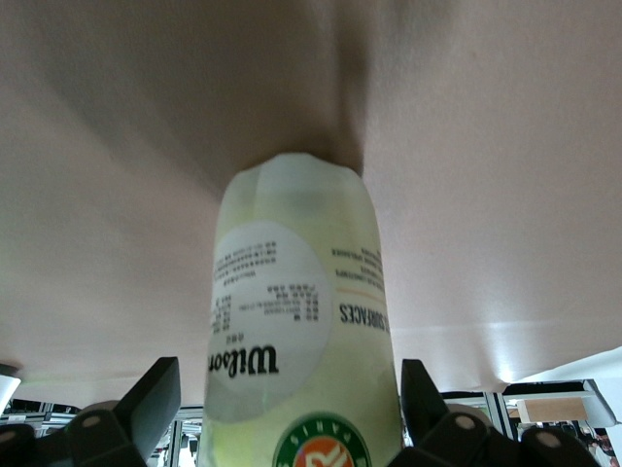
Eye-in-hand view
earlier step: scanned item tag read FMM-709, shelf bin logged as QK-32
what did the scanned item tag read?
FMM-709

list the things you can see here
bottle, two black gripper fingers, pale surface

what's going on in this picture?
an upside-down view shows a yellowish see-through bottle with a pale round label between two dark gripper fingers, against a plain light surface.

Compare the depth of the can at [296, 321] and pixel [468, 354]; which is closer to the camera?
can at [296, 321]

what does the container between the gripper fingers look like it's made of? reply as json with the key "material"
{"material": "plastic"}

